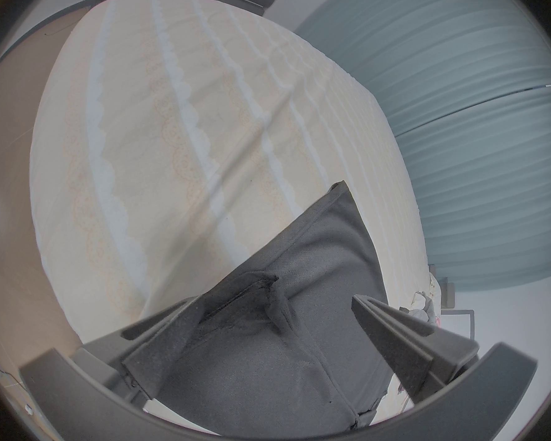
> Guess how far point <366, 262> is from the lens.
a) 5.7 in
b) 9.5 in
b
> Let me check the distance from point <338, 329> to point <271, 283>.
a) 5.2 in
b) 8.2 in
c) 3.3 in
a
> Now determine: point <357, 153> or point <166, 209>, which is farther from the camera?
a) point <166, 209>
b) point <357, 153>
b
> Tell me the distance from the viewpoint to point <366, 262>.
a) 9.5 in
b) 4.8 in
c) 2.4 in
d) 18.8 in
a
> which one is more distant point <271, 283> or point <347, 327>
a) point <347, 327>
b) point <271, 283>
a
> Could you tell me how far apart point <366, 262> and point <357, 153> really are?
a) 9.1 in
b) 5.9 in
a
> Where along the depth axis is point <338, 329>, counting from the camera?
a) 1.7 in
b) 3.5 in
c) 0.9 in
d) 7.0 in
d
> Based on this photo, what's the distance between point <347, 327> and point <366, 262>?
a) 4.3 in
b) 1.2 in
c) 2.3 in
d) 0.6 in
a
